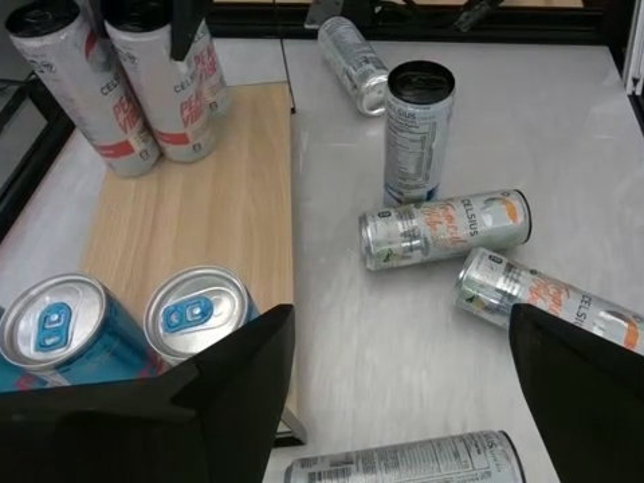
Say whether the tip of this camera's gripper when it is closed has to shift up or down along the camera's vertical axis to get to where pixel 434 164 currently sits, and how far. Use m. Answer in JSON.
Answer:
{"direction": "up", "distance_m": 0.089}

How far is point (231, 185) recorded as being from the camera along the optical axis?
44.7 cm

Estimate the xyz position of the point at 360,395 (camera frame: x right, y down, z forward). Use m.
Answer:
(0.032, 0.129, 0.361)

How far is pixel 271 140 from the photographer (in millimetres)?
478

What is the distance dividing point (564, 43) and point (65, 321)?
69.0 centimetres

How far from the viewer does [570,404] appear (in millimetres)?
75

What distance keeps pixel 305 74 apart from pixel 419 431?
0.48 m

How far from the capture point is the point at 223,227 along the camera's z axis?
1.369 ft

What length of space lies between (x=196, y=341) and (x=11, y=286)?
347 mm

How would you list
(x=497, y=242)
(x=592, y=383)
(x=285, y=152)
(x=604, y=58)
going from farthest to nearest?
(x=604, y=58), (x=285, y=152), (x=497, y=242), (x=592, y=383)

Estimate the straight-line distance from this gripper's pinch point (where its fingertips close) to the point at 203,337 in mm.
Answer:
131

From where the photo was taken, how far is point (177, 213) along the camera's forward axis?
1.420ft

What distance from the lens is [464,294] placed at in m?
0.36

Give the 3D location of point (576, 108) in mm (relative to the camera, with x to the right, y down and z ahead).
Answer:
(325, -171, 528)

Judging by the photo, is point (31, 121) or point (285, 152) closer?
point (285, 152)

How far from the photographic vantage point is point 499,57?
0.59 m

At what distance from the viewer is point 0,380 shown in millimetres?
235

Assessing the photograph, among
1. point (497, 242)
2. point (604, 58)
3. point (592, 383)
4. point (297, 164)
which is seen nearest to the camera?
point (592, 383)

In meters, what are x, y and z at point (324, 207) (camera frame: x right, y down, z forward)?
(0.003, -0.037, 0.476)

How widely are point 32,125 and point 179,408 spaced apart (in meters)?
2.24

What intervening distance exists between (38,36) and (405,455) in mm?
399

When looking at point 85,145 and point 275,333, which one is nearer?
point 275,333

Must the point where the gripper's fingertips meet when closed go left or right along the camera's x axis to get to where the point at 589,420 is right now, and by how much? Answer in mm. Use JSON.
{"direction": "right", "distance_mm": 26}

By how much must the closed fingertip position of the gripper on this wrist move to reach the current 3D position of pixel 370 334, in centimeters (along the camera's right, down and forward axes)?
(2.5, 6.4, 28.1)

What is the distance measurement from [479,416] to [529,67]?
47.9 centimetres

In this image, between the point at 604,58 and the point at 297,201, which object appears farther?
the point at 604,58

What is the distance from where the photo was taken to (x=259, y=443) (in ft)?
0.27
